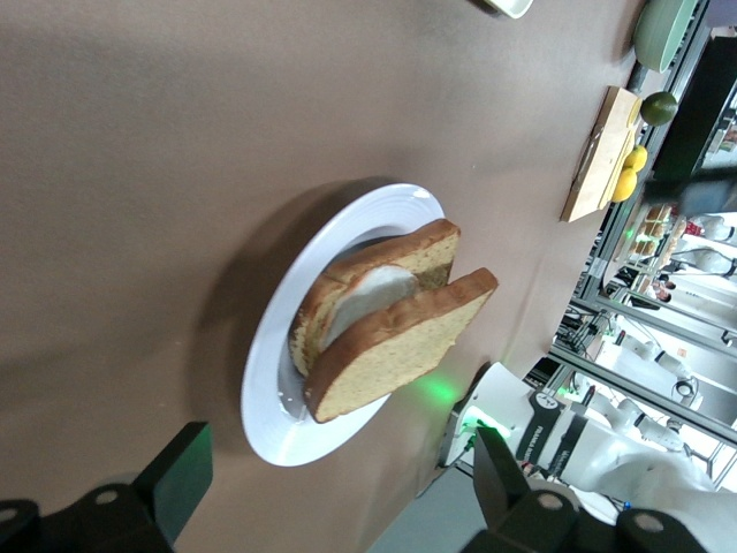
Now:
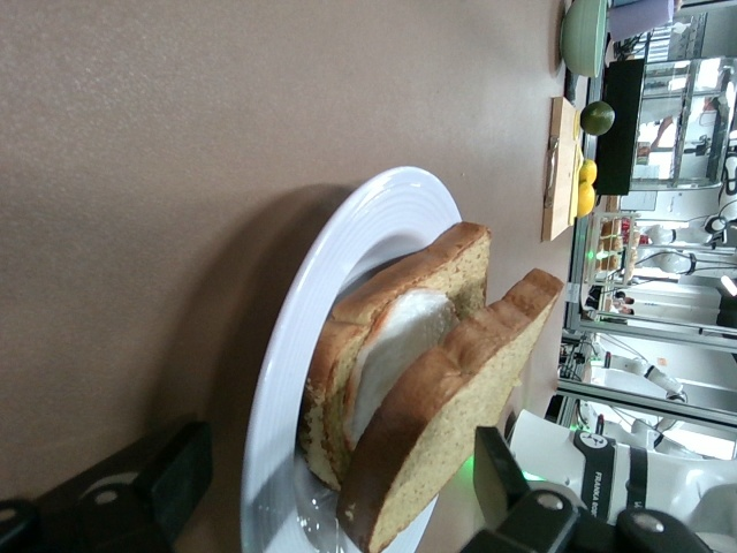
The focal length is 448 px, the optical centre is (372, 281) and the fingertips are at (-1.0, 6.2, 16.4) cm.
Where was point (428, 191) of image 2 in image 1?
[416, 199]
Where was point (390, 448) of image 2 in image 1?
[336, 363]
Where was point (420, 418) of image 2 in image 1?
[356, 350]
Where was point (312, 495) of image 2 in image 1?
[291, 379]
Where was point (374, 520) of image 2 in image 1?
[320, 400]
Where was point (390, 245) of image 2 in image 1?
[381, 230]
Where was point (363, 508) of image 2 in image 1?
[315, 392]
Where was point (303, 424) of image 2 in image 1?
[292, 335]
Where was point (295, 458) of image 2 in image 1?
[283, 355]
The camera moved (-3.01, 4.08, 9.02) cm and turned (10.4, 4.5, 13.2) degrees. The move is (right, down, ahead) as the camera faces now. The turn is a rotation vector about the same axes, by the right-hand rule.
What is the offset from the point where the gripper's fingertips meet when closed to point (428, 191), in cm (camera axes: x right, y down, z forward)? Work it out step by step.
Match in image 1: (416, 199)
Lens distortion: small
Corrected for the turn = (416, 199) rotated by (-10.4, -4.5, -13.2) degrees = (370, 277)
Shift in y = 277 - 191 = 86 px
Pixels from centre = 277 - 281 = -4 px
Depth = (focal length * move down - pixels from centre * move ahead) / shift = (448 * 4.08 - (-4) * 9.02) / 86 = (1827.84 - (-36.08)) / 86 = 1863.92 / 86 = 21.7 cm
Right of the camera = (x - centre x) * depth / focal length = (428 - 372) * 21.7 / 448 = 2.7 cm
Down from the camera = (y - centre y) * depth / focal length = (191 - 281) * 21.7 / 448 = -4.4 cm
From the fingertips = (right, down, depth) - fingertips = (2.7, -4.4, 21.7) - (-1.0, 6.2, 16.4) = (3.7, -10.6, 5.3) cm
If I closed now, would that point be between the fingertips? no
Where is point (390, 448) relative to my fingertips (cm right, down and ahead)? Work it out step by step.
Match in image 1: (336, 363)
Lens distortion: small
Corrected for the turn = (336, 363) rotated by (-10.4, -4.5, -13.2) degrees = (328, 462)
Shift in x = 328 - 390 = -62 px
Pixels from centre = 328 - 372 = -44 px
Depth = (focal length * move right - pixels from centre * move ahead) / shift = (448 * (-3.01) - (-44) * 9.02) / (-62) = (-1348.48 - (-396.88)) / (-62) = -951.6 / (-62) = 15.3 cm
Right of the camera = (x - centre x) * depth / focal length = (390 - 372) * 15.3 / 448 = 0.6 cm
Down from the camera = (y - centre y) * depth / focal length = (448 - 281) * 15.3 / 448 = 5.7 cm
From the fingertips = (right, down, depth) - fingertips = (0.6, 5.7, 15.3) - (-1.0, 6.2, 16.4) = (1.6, -0.5, -1.1) cm
If I closed now, would that point be between the fingertips? yes
